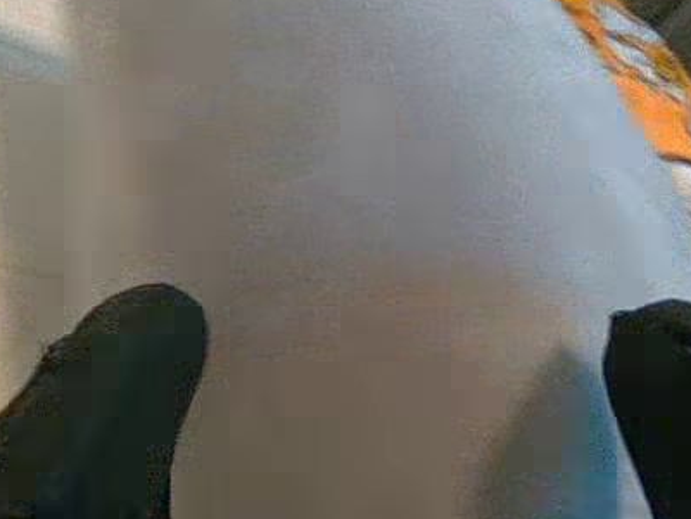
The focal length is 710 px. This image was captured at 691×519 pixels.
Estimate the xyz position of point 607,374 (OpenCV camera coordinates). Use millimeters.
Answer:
(35, 15, 94)

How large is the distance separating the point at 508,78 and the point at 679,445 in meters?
0.093

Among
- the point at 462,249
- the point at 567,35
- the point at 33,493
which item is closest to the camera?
the point at 33,493

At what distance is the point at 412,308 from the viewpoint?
0.354 ft

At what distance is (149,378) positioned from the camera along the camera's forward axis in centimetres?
8.1

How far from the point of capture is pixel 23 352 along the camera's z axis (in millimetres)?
222

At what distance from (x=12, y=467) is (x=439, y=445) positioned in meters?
0.057

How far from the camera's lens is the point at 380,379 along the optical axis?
0.340 ft

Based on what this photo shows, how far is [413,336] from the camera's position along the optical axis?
10.6cm

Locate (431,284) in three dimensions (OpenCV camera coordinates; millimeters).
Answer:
(13, 4, 110)

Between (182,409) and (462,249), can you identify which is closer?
(182,409)

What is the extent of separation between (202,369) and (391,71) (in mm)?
76

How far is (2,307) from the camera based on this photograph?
0.228m

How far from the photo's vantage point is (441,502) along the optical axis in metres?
0.094

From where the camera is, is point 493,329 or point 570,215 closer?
point 493,329

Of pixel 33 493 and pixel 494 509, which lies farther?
pixel 494 509

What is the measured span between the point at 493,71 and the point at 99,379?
112 mm

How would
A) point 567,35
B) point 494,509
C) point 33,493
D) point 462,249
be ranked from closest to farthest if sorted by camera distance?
point 33,493 < point 494,509 < point 462,249 < point 567,35

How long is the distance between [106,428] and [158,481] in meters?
0.016

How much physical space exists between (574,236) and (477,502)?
53 millimetres

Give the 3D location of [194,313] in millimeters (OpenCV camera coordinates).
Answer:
(-22, 8, 101)

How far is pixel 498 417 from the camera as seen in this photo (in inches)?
3.91

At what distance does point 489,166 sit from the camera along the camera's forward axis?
0.422 feet
